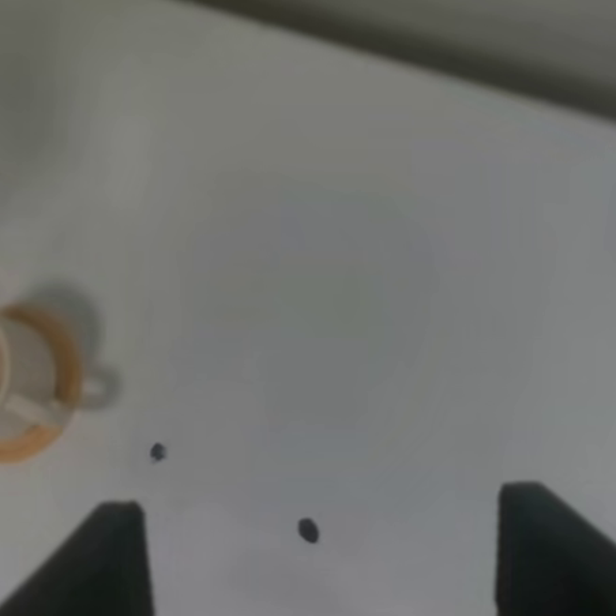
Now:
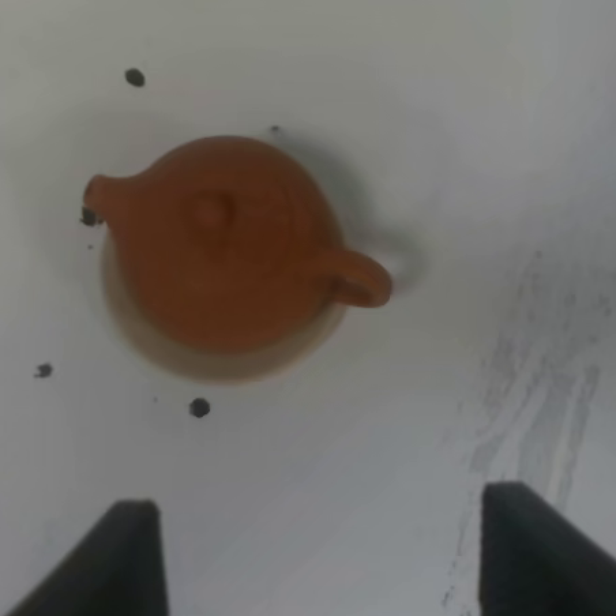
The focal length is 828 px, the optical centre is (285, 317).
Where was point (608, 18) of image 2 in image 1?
out of view
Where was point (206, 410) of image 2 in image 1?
out of view
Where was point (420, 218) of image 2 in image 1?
out of view
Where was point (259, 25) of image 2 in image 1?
[471, 482]
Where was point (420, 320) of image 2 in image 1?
out of view
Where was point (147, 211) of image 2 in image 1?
out of view
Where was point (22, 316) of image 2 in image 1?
out of view
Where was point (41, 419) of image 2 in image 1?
out of view
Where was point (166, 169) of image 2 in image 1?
out of view
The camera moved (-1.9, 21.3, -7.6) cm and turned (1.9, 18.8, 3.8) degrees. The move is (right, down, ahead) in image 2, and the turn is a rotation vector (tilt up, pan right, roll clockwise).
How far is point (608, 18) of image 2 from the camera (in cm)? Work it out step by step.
Match in image 1: out of view, so can't triangulate
Depth ~ 39.9 cm
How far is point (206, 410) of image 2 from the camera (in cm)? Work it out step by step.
Match in image 1: out of view, so can't triangulate
Depth ~ 36.0 cm
